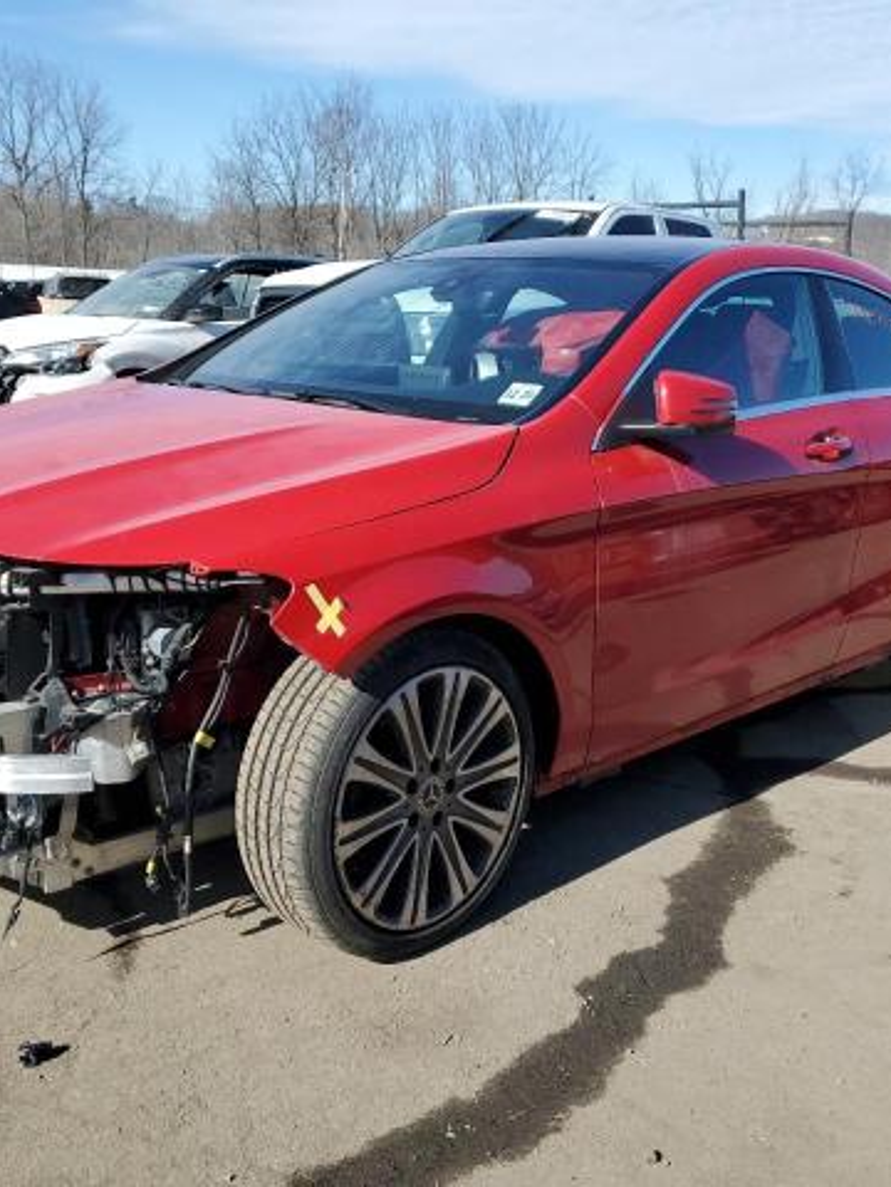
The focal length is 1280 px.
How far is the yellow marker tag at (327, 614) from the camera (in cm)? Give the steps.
Opposite edges: (317, 584), (332, 636)
Actual size ≈ 11.4 cm
Size in pixels = √((332 − 317)² + (636 − 584)²) = 54 px
Depth = focal length × actual size ÷ size in pixels = 1280 × 11.4 ÷ 54 = 270.2 cm
